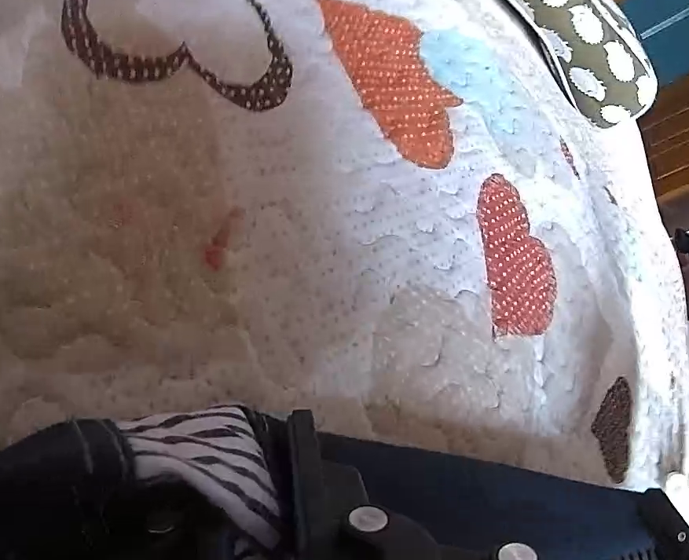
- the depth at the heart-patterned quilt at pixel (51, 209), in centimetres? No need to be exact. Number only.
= 12
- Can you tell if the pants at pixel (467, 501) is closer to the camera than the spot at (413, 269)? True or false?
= True
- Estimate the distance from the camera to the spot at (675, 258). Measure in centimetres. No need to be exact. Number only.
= 58
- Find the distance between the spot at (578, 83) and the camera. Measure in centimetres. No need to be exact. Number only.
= 43
